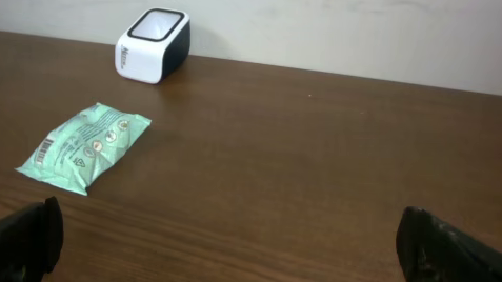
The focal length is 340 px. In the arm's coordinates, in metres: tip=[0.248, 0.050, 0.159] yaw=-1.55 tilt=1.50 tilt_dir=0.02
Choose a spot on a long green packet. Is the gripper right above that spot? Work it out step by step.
Long green packet: pixel (84, 146)
Going straight down, the gripper lands: below the picture
Gap right in the picture: about -0.133 m
Gap up in the picture: about 0.206 m
Picture right, in the arm's axes = (cos(yaw), sin(yaw)) = (cos(-1.55), sin(-1.55)) = (0.021, -1.000)
Picture up, in the arm's axes = (-sin(yaw), cos(yaw)) = (1.000, 0.021)
Move = gap right * picture right + gap up * picture up = -0.133 * (0.021, -1.000) + 0.206 * (1.000, 0.021) = (0.203, 0.137) m
Goal = tip + move = (0.248, 0.050) + (0.203, 0.137) = (0.451, 0.187) m
Distance to move = sqrt(0.203^2 + 0.137^2) = 0.245 m
Lined up (within 0.02 m)? 0.245 >= 0.02, so no
